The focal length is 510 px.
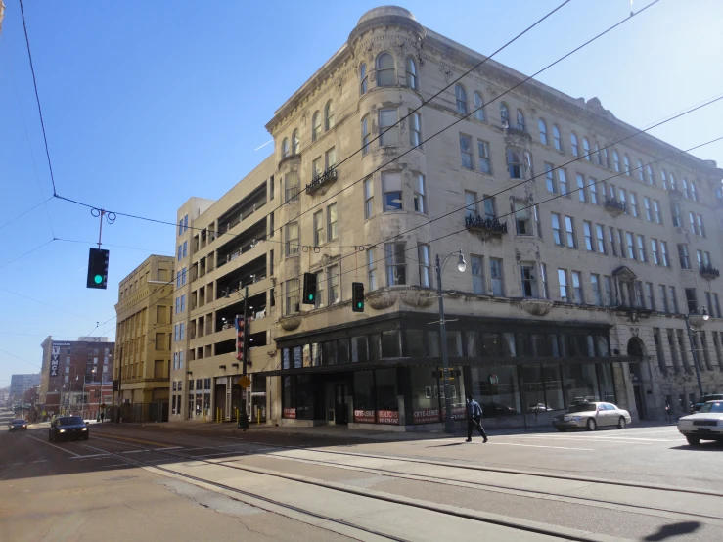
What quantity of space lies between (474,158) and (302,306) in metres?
14.9

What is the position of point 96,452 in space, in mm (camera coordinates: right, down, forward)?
(-10877, 7445, 20812)

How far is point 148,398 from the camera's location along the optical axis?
65.4m

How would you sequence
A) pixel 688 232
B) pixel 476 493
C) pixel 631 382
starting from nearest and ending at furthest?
pixel 476 493, pixel 631 382, pixel 688 232

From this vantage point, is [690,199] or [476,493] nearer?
[476,493]

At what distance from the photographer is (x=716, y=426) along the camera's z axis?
14.1 metres

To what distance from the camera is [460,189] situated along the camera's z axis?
30859 millimetres

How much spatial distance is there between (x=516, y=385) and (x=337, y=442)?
1328 cm

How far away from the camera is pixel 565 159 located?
38.5 m

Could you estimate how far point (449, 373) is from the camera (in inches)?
926

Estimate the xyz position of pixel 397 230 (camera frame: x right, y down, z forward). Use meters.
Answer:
(1.95, -2.18, 27.28)

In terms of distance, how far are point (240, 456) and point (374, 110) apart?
1998 centimetres

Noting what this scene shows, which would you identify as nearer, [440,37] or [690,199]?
[440,37]

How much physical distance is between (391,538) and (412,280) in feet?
66.6

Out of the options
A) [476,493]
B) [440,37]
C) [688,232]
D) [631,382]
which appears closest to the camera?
[476,493]

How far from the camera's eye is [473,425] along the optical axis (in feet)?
62.7

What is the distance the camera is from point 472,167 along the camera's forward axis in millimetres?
32094

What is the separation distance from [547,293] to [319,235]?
51.0ft

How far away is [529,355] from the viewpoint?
31094mm

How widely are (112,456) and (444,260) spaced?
59.9ft

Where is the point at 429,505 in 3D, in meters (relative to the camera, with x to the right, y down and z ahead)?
(1.13, 3.92, 8.48)

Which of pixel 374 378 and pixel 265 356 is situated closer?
pixel 374 378

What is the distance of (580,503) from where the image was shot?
8.24 meters
